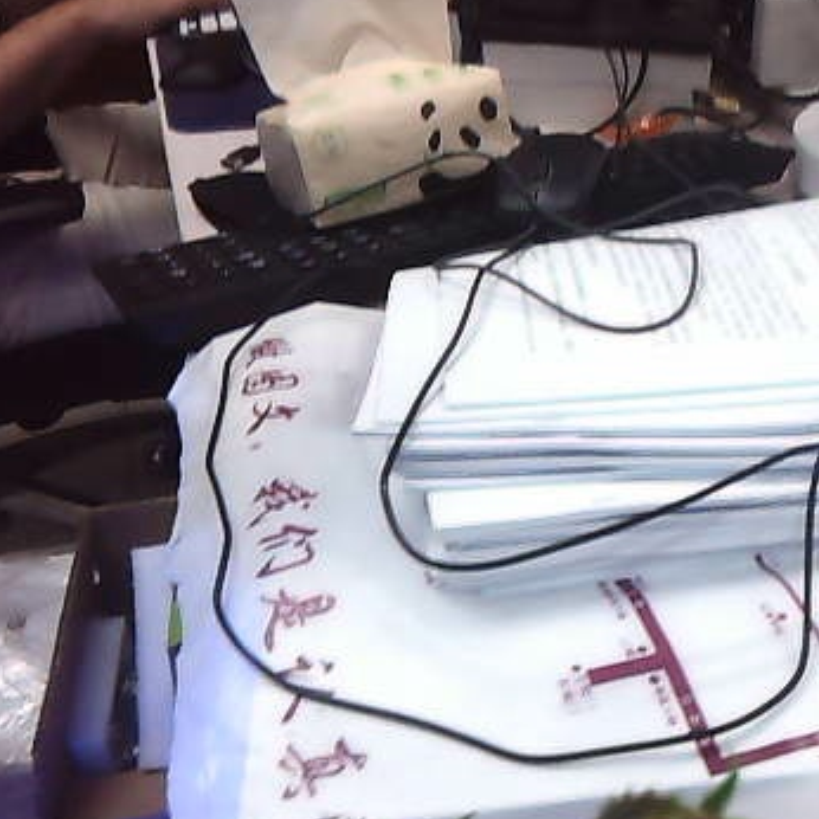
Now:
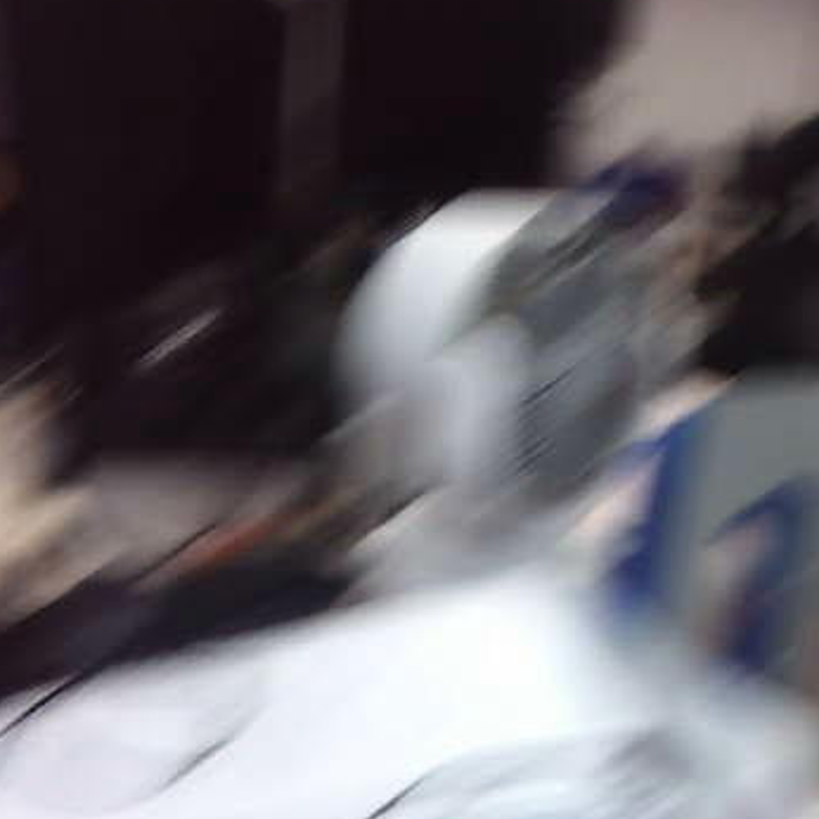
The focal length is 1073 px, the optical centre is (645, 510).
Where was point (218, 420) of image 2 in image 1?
[614, 2]
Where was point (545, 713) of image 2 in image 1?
out of view
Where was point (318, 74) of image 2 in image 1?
out of view
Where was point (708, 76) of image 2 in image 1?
out of view
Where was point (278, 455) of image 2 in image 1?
[674, 45]
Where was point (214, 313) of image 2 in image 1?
out of view
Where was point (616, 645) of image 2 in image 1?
out of view
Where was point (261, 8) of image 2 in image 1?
out of view
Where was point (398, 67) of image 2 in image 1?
out of view
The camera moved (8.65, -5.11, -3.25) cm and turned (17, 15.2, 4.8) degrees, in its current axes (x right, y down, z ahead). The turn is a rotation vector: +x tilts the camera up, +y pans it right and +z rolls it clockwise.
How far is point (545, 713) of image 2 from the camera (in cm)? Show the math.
In image 1: out of view, so can't triangulate
Depth by eye ≈ 53.5 cm
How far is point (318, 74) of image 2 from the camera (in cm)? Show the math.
In image 1: out of view, so can't triangulate
Depth by eye ≈ 109.8 cm
